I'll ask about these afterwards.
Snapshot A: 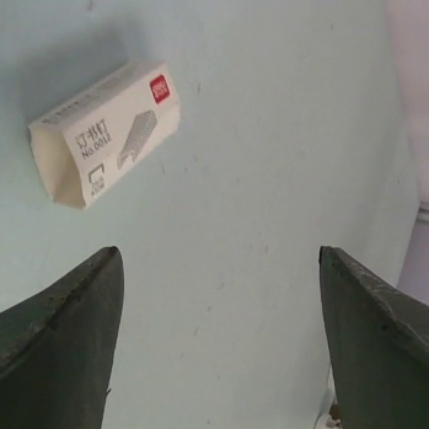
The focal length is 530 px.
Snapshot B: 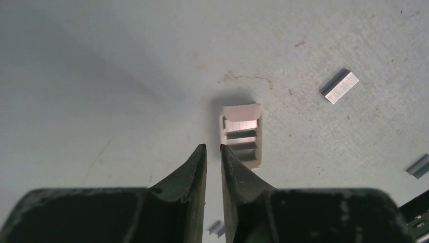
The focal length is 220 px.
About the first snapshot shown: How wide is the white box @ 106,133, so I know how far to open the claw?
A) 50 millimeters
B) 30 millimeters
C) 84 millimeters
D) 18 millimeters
B
